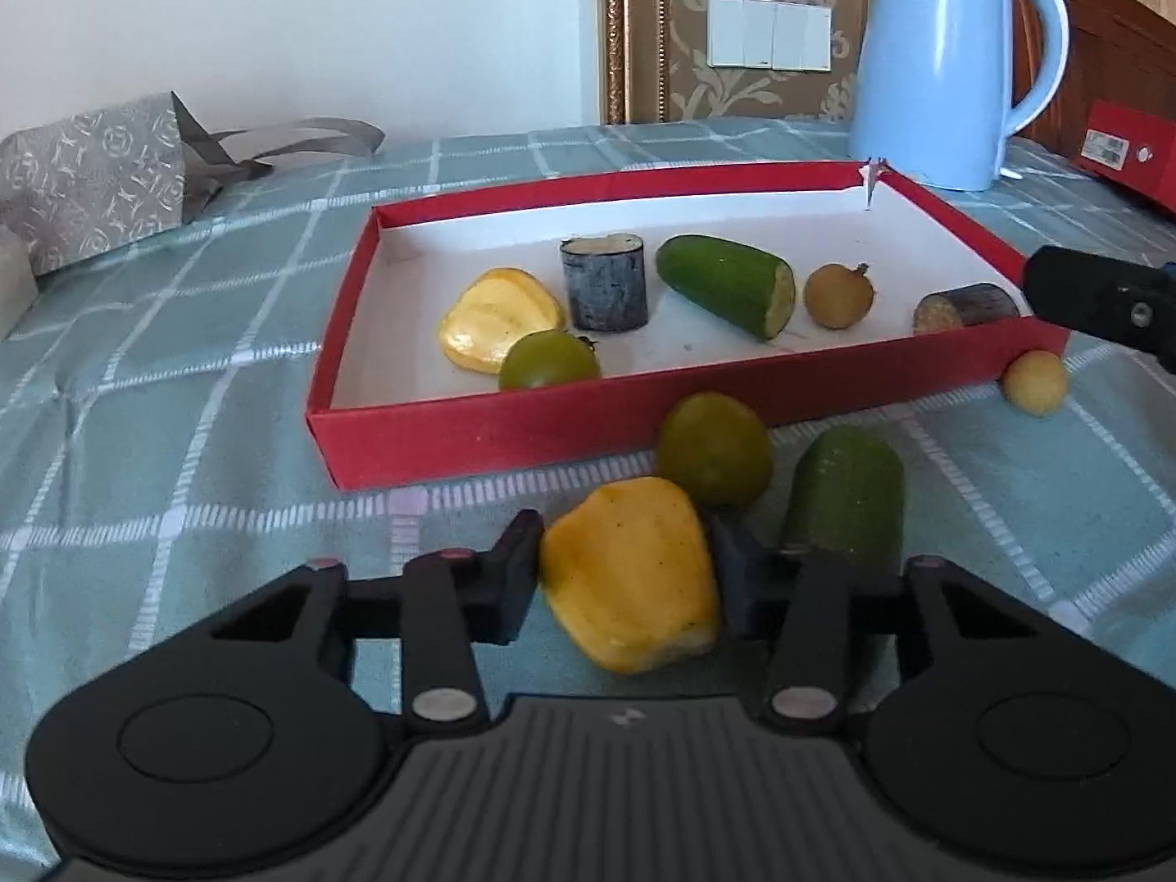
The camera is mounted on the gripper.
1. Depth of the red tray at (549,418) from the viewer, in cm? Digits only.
18.4
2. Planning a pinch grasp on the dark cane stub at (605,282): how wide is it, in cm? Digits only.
3.4
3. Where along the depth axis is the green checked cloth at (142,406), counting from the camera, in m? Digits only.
0.220
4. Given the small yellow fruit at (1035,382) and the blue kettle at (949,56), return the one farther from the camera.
blue kettle
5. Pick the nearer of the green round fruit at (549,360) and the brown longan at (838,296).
green round fruit
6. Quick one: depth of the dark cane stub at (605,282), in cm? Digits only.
24.9
